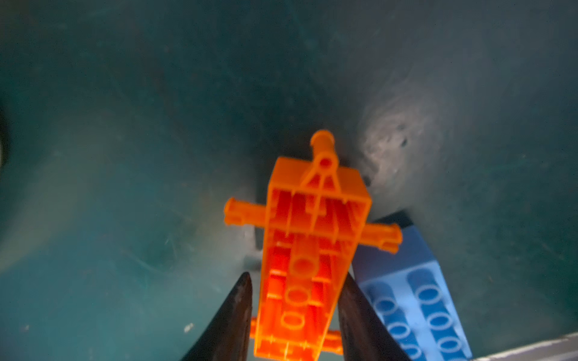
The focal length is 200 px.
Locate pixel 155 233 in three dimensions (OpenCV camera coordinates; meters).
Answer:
(-0.071, 0.033, 0.107)

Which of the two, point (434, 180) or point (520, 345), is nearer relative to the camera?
point (434, 180)

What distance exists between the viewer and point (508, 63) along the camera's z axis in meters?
0.065

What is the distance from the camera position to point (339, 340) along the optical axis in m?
0.097

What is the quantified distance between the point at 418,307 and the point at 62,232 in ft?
0.602

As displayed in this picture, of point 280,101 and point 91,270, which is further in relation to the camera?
point 91,270

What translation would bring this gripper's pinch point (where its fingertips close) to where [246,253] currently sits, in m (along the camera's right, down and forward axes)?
(-0.022, -0.008, 0.012)

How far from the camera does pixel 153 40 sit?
2.75 inches

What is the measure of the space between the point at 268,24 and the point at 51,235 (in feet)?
0.517

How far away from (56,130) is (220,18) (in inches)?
3.40

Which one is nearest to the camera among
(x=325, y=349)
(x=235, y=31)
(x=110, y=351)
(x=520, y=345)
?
(x=235, y=31)

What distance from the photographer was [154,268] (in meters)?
0.118

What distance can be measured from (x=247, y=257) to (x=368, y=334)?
0.213 feet

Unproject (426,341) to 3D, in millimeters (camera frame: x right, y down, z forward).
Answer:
(61, 73, 90)

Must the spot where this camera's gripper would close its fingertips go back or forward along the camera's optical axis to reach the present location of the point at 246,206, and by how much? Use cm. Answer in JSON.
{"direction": "back", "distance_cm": 2.4}

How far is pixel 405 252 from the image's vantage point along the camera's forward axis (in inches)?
3.32

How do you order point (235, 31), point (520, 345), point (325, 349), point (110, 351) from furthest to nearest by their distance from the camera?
point (110, 351) > point (520, 345) > point (325, 349) > point (235, 31)

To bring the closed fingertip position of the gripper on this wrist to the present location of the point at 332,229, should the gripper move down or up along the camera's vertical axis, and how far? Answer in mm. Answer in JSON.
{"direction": "up", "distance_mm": 31}

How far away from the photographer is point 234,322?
0.221ft

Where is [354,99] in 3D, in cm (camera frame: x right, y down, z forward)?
(2.3, -2.3, 7.2)

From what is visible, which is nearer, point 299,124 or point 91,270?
point 299,124

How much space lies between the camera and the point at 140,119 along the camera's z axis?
0.082 meters

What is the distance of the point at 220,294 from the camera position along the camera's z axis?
0.122 meters

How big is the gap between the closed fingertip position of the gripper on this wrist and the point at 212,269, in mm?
47

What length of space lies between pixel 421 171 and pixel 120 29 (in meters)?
0.121

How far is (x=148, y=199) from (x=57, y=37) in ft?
0.213

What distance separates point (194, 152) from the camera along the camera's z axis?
0.086m
